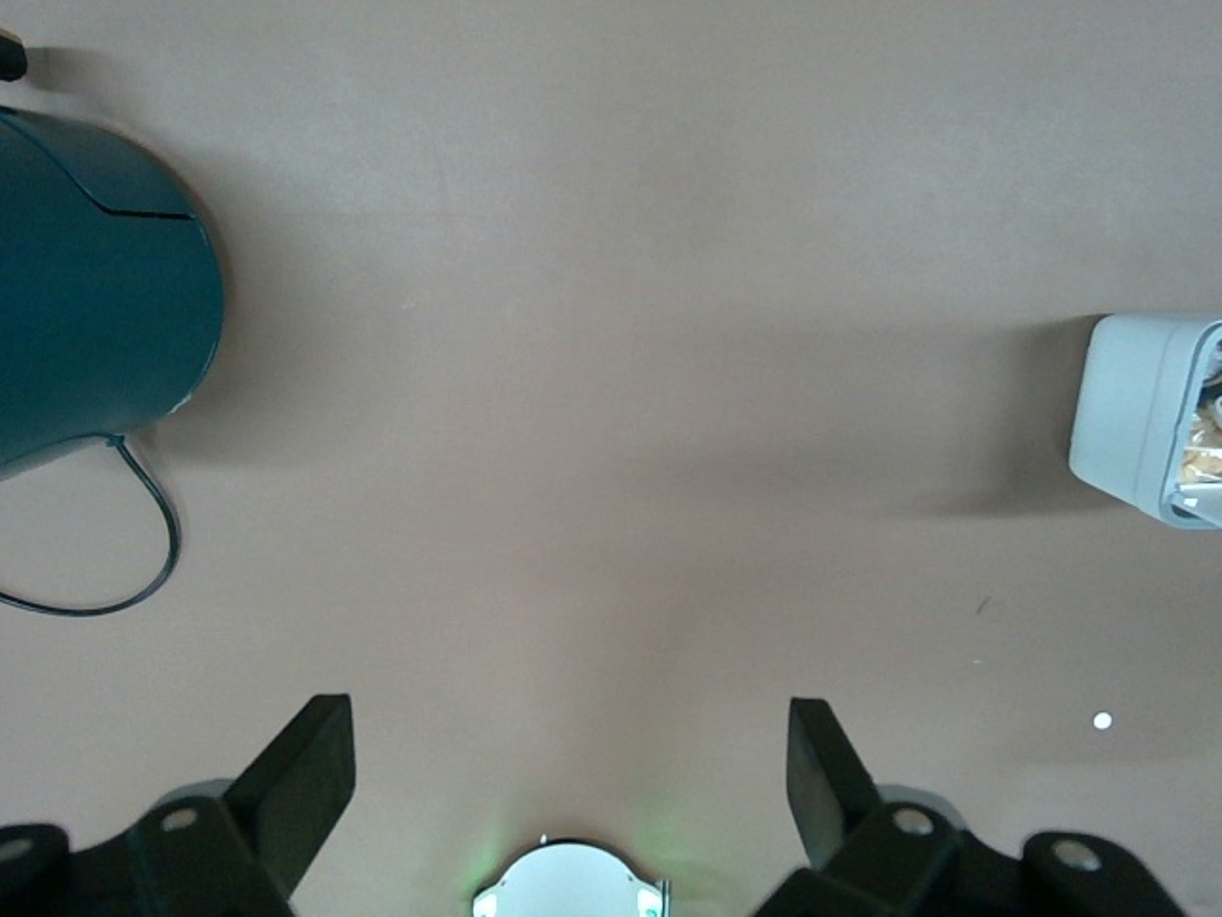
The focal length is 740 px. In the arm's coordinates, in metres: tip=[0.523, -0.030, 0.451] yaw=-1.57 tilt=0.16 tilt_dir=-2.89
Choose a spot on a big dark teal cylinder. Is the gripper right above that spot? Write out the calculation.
Big dark teal cylinder: at (77, 316)
Going straight down, the gripper lands at: (582, 411)
Offset right in the image ≈ -0.277 m
Offset up in the image ≈ 0.090 m
Image right, in the arm's axes = (cos(yaw), sin(yaw)) = (cos(-1.57), sin(-1.57)) = (0.001, -1.000)
Image up, in the arm's axes = (-sin(yaw), cos(yaw)) = (1.000, 0.001)
Move = offset right × image right + offset up × image up = -0.277 × (0.001, -1.000) + 0.090 × (1.000, 0.001) = (0.090, 0.277) m
New position = tip + move = (0.523, -0.030) + (0.090, 0.277) = (0.613, 0.247) m
Length of the move = √(0.090² + 0.277²) = 0.291 m
Lined up (within 0.02 m)? 0.291 ≥ 0.02, so no
